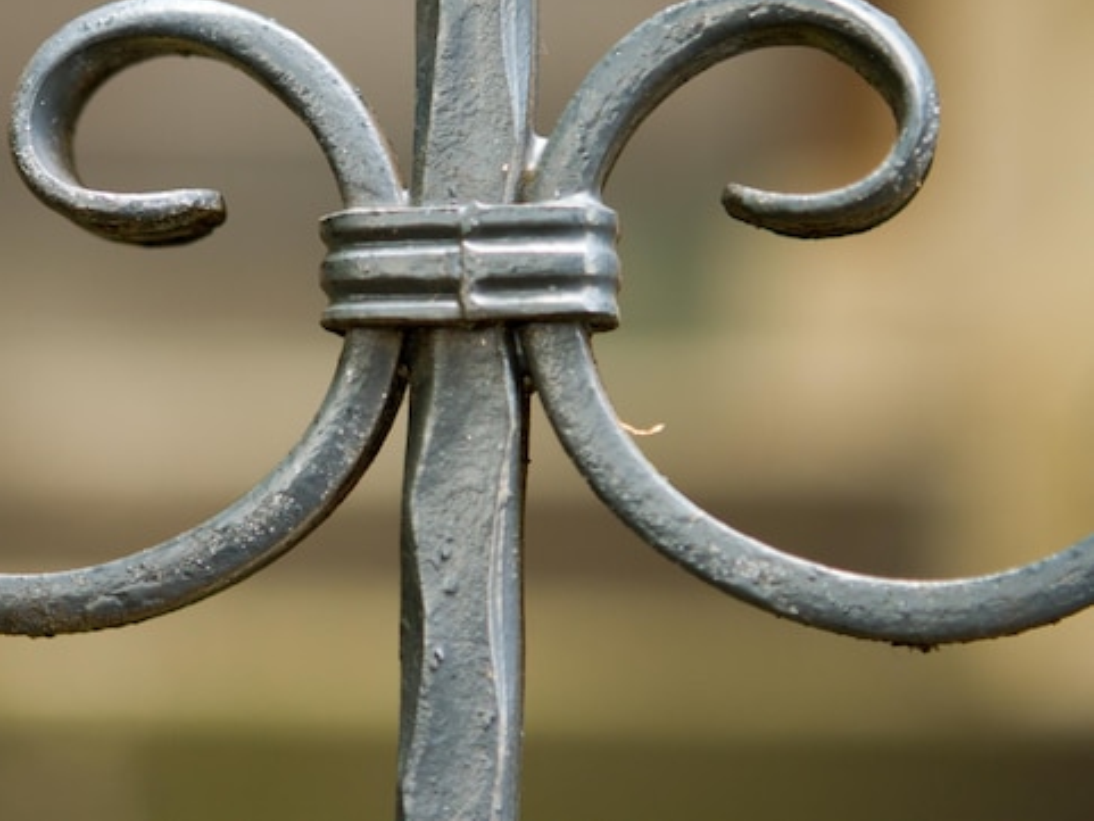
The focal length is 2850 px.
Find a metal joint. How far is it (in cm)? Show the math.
Position in the image: (471, 264)
Edge pixels: (321, 271), (617, 260)
Apparent span = √((617 - 321)² + (271 - 260)²) = 296 px
Actual span ≈ 3.6 cm
Distance from the camera = focal length · actual span / apparent span = 2850 · 3.6 / 296 = 34.7 cm
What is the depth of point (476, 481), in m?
0.35
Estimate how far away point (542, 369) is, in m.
0.35
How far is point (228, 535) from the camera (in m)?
0.35
